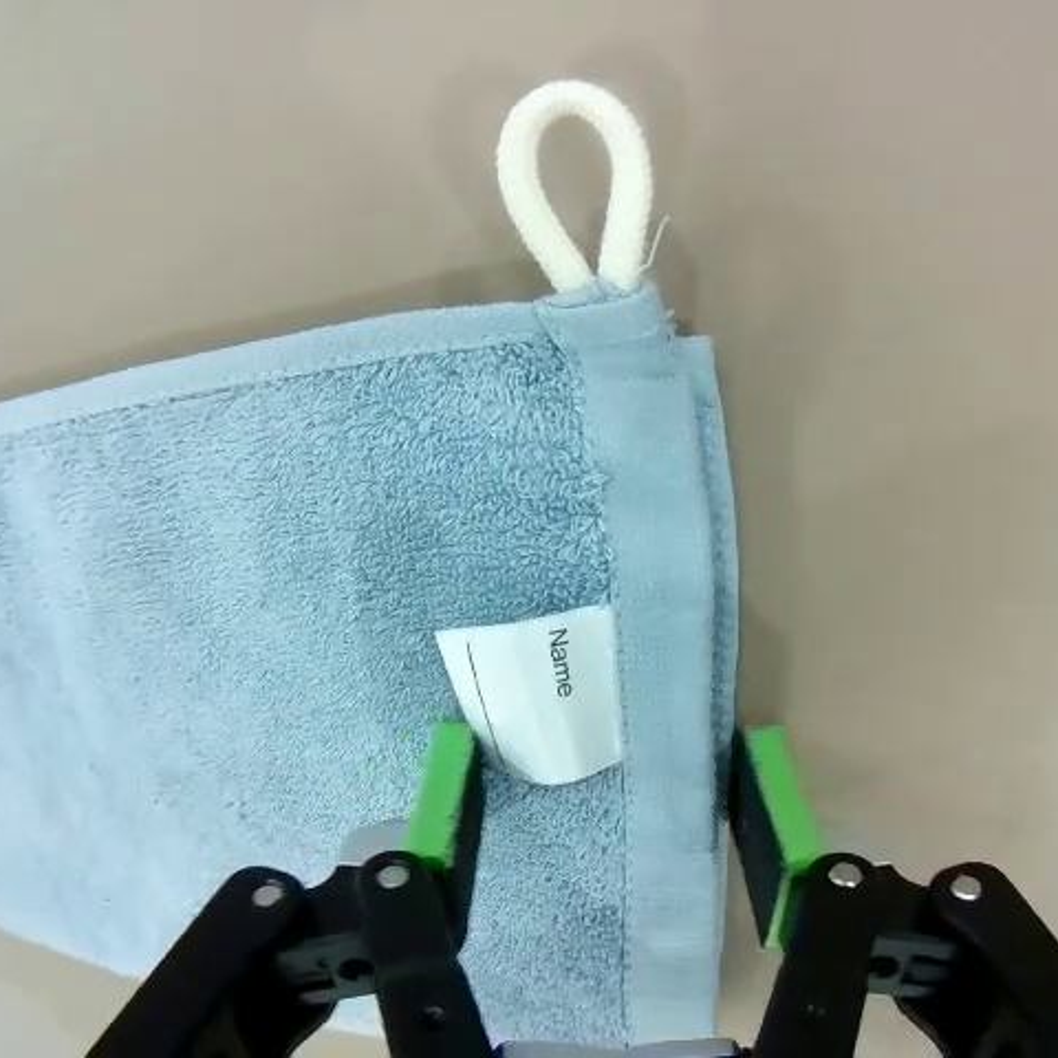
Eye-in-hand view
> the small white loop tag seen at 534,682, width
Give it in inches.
It measures about 1.1 in.
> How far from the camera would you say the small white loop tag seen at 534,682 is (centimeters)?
That's 13.2 cm.
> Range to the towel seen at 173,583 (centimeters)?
Roughly 15.1 cm from the viewpoint.
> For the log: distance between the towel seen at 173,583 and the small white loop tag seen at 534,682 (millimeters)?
It comes to 82 mm.
